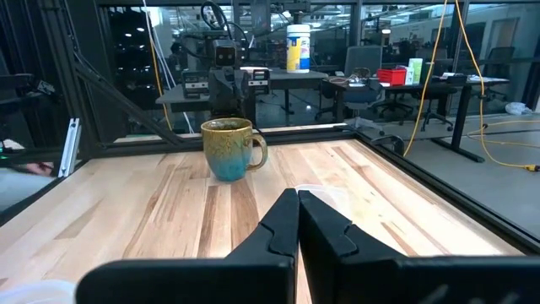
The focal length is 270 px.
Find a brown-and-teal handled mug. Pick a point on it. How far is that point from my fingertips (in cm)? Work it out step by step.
Where the fingertips would meet: at (301, 200), depth ~ 10.9 cm
Brown-and-teal handled mug: at (229, 136), depth ~ 50.4 cm
Forward = object depth - fingertip depth = 50.4 - 10.9 = 39.5 cm
Right of the fingertips ~ -9.3 cm
Down from the fingertips ~ -5.0 cm
Total distance = sqrt(forward**2 + right**2 + down**2) = sqrt(39.5**2 + (-9.3)**2 + (-5.0)**2) = 40.9 cm
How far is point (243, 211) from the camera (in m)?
0.455
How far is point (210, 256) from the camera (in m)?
0.355
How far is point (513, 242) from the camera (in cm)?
35.6
